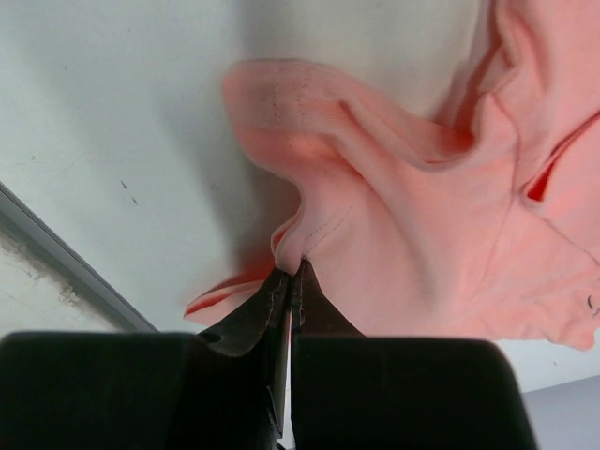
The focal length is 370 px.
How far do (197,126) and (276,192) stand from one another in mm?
38

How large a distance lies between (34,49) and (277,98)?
0.196 ft

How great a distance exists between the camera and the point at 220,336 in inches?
2.95

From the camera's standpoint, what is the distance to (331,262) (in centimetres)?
16.1

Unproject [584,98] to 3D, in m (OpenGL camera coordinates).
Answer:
(0.091, 0.041, -0.120)

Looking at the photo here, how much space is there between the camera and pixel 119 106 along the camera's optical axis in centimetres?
10.1

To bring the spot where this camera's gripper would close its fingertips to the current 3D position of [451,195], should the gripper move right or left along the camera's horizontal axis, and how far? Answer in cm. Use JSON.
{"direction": "right", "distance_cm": 6.2}

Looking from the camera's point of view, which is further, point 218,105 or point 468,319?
point 468,319

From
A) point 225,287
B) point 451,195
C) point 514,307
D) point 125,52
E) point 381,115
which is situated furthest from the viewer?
point 514,307

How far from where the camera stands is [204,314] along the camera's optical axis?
0.621ft

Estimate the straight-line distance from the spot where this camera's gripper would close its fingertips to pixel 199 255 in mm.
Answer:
42

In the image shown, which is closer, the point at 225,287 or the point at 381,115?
the point at 381,115

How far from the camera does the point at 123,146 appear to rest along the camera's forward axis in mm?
111

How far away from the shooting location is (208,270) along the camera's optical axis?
0.166 meters

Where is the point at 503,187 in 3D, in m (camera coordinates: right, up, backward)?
(0.078, 0.014, -0.145)

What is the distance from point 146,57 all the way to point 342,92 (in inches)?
2.09

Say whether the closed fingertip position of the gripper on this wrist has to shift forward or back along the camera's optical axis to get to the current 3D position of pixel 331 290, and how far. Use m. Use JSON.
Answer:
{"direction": "forward", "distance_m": 0.031}

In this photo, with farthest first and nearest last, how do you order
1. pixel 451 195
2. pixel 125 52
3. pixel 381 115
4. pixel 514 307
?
pixel 514 307 → pixel 451 195 → pixel 381 115 → pixel 125 52

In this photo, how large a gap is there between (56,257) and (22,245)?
13 millimetres

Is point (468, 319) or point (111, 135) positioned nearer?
point (111, 135)

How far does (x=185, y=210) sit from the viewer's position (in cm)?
13.5

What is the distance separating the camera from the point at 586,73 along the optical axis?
0.368 feet

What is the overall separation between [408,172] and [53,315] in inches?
6.43

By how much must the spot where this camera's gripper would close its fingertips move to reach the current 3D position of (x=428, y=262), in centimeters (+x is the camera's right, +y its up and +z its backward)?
(6.4, 0.0, -3.0)

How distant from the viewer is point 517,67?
3.80 inches

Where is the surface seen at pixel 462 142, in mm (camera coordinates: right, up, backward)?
(51, 27, -121)

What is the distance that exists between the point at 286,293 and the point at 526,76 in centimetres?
8.9
